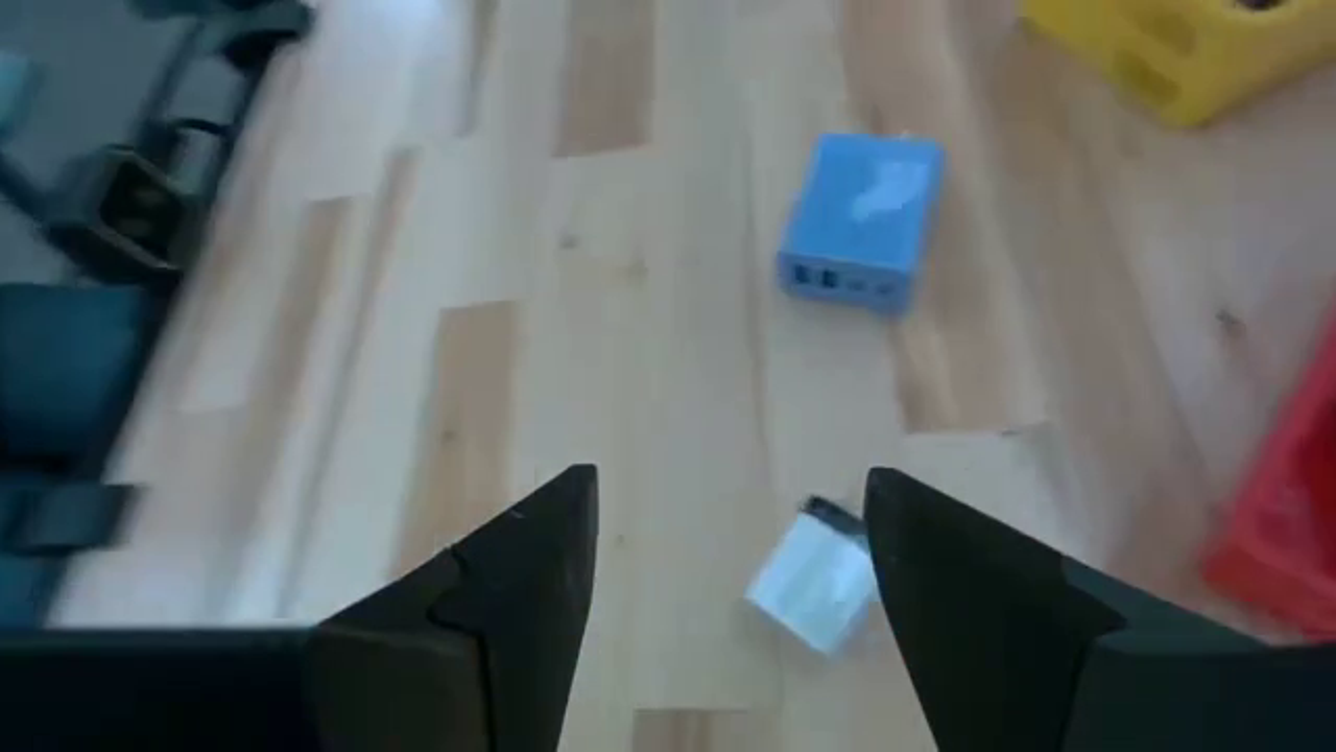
To get the yellow basket located at column 1190, row 53 out of the picture by the shortest sideways route, do I slide it right or left?
Right.
If you were aiming the camera, would you swing it right or left to put the red basket located at column 1268, row 565 dead centre?
Right.
To move the red basket located at column 1268, row 565 farther from the middle of the picture, which way would it have to go, left or right?
Right.
